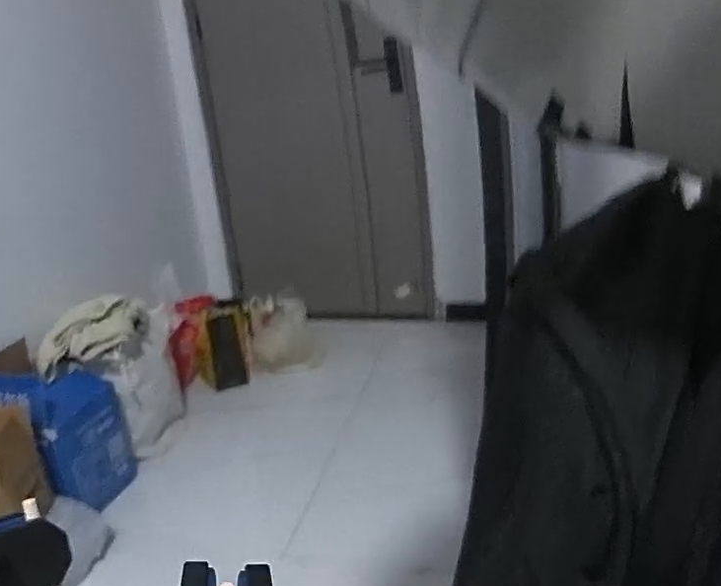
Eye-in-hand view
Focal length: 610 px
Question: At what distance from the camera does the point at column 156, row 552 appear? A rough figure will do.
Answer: 111 cm.

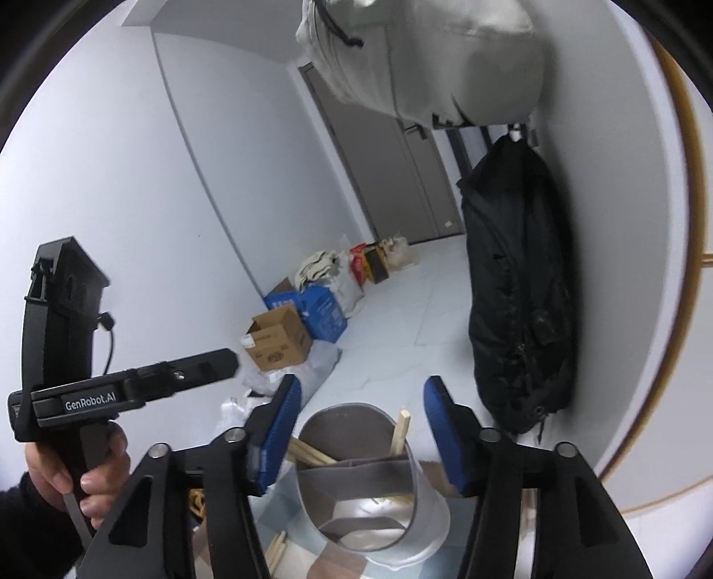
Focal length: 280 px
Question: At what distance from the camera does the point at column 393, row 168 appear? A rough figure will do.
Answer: 213 cm.

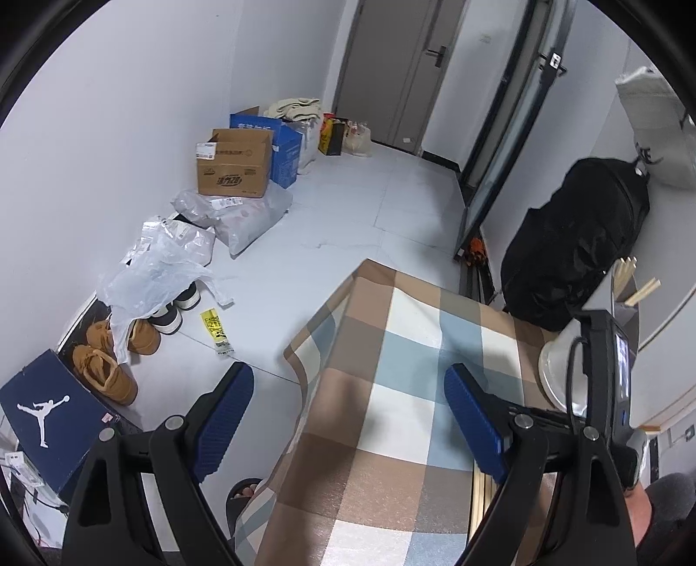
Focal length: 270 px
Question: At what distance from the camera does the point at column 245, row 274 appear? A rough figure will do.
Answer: 82 cm.

